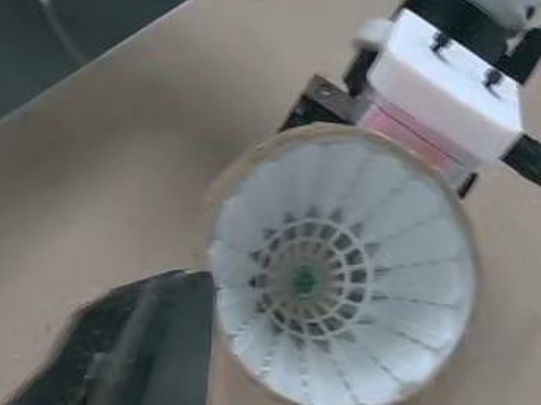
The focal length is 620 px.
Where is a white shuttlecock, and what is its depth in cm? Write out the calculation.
Pixel: (336, 270)
Opposite edges: (210, 270), (475, 270)
Span in pixels = 475 - 210 = 265 px
True span ≈ 6.7 cm
Distance from the camera = focal length · true span / span in pixels = 620 · 6.7 / 265 = 15.7 cm
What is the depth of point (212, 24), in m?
0.338
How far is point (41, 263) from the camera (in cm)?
23.7
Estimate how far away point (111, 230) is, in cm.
25.6
